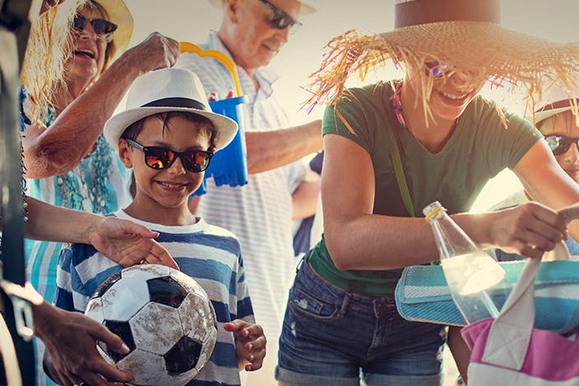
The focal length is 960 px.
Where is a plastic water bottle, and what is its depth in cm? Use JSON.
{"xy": [464, 266], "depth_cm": 142.6}
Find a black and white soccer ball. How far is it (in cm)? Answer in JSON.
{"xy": [156, 324], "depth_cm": 164.3}
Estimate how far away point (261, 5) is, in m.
2.296
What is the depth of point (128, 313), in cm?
163.2
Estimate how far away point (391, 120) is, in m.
1.734
